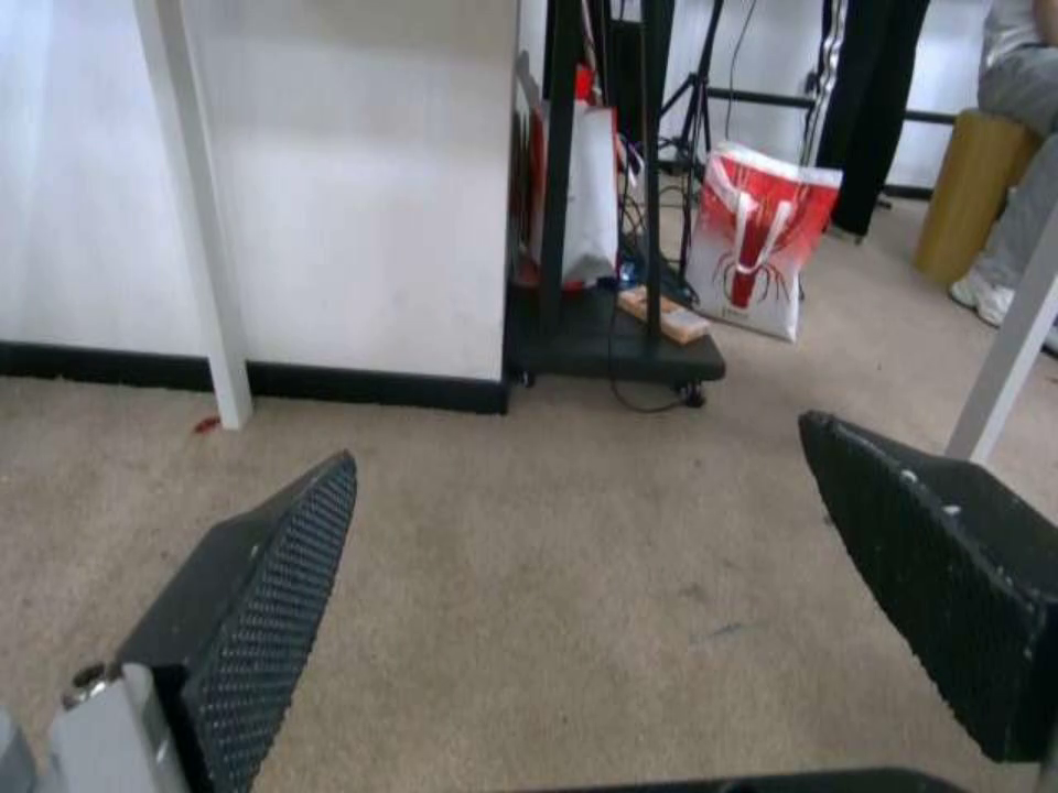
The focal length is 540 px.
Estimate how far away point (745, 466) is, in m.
0.905
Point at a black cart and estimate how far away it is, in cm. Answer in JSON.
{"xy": [607, 332], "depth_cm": 105.6}
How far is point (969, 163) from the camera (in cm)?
169.2
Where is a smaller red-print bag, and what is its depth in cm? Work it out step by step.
Pixel: (762, 243)
Edge pixels: (693, 223), (810, 256)
Size in the image = √((810 − 693)² + (256 − 223)²) = 122 px
Actual size ≈ 27.1 cm
Depth = focal length × actual size ÷ size in the image = 540 × 27.1 ÷ 122 = 120.0 cm
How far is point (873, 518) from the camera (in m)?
0.095
